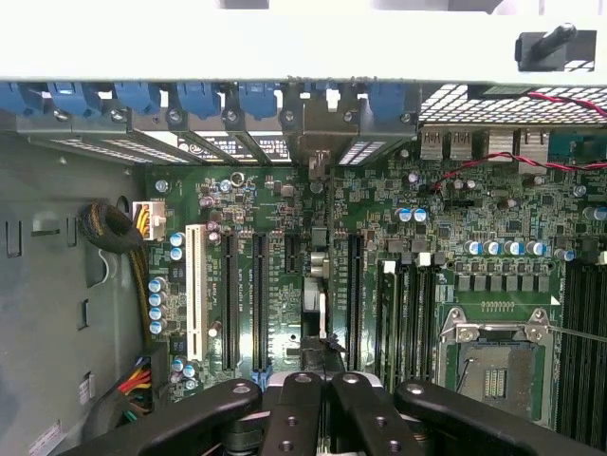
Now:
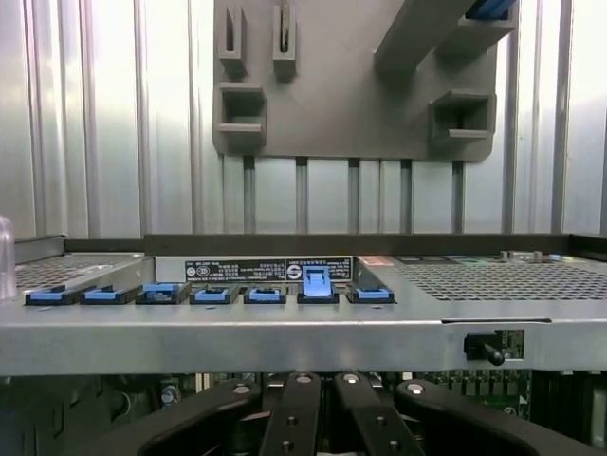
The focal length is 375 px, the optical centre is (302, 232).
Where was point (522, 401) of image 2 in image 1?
[554, 302]
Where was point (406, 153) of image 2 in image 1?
hidden
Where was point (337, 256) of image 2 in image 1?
hidden
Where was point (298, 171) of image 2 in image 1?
hidden
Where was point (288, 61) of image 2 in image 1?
out of view
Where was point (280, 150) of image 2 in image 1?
hidden
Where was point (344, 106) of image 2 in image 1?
out of view
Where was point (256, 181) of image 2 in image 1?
hidden
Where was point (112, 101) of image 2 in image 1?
out of view
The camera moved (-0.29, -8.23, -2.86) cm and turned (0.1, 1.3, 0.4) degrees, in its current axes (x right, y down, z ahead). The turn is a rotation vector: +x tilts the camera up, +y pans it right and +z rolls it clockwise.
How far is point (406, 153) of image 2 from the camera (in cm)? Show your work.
In image 1: hidden, so can't triangulate
Depth ≈ 28.1 cm
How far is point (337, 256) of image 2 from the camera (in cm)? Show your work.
In image 1: hidden, so can't triangulate
Depth ≈ 26.9 cm
